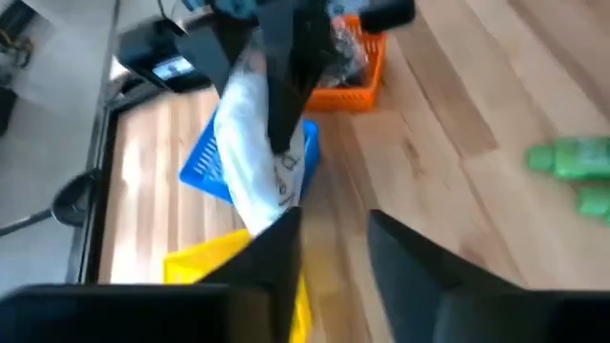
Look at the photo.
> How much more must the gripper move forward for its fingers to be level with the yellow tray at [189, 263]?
183 millimeters
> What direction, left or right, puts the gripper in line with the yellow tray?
left
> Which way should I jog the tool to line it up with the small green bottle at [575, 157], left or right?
right
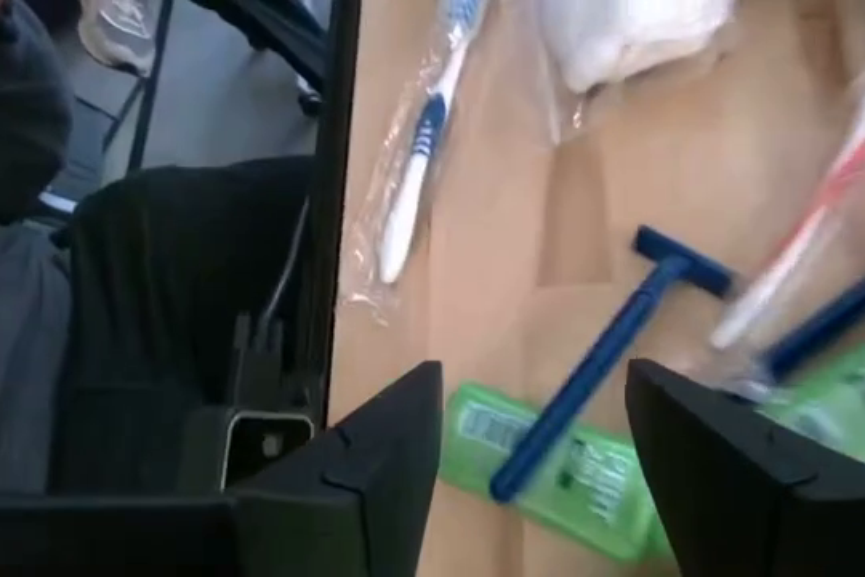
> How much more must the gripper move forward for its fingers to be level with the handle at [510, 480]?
38 millimeters
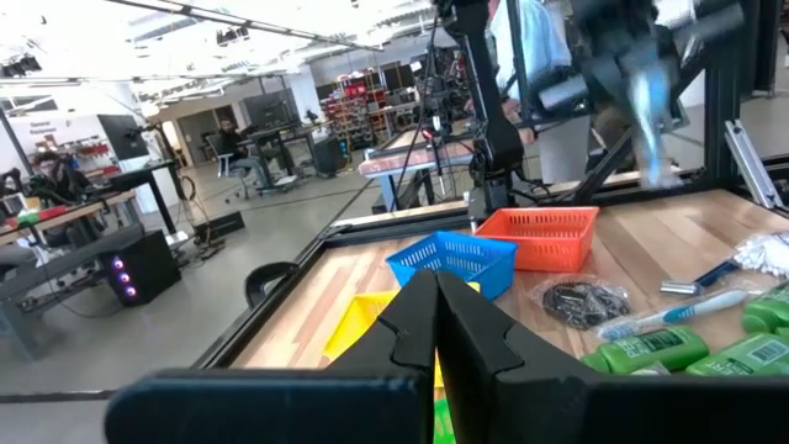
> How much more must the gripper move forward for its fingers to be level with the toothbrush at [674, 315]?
248 millimeters
